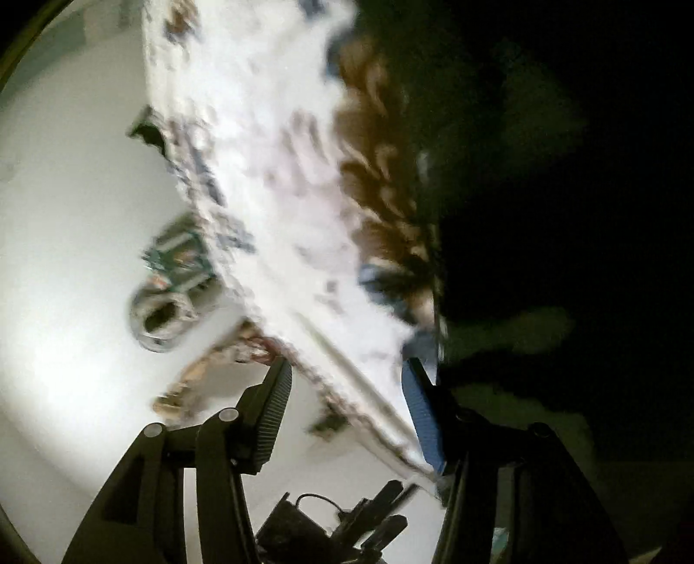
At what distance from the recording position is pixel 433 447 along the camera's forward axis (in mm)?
71

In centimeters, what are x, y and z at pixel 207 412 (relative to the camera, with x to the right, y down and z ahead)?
(-94.7, 81.0, 149.9)

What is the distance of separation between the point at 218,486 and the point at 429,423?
6.9cm

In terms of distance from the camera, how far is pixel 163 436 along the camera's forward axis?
0.200 feet

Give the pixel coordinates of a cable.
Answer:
(319, 496)

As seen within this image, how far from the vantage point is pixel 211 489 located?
0.152 feet

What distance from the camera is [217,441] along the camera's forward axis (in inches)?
2.48

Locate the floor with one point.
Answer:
(65, 216)

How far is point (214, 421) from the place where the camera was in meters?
0.071

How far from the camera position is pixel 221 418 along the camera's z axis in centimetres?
7.4

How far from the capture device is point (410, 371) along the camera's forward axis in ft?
0.370

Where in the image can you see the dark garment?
[541,216]

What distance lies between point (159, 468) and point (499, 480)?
0.311 ft

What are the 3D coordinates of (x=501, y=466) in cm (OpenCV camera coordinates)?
(4.3, 4.8, 5.3)

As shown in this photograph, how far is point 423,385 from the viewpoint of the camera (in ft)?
0.326
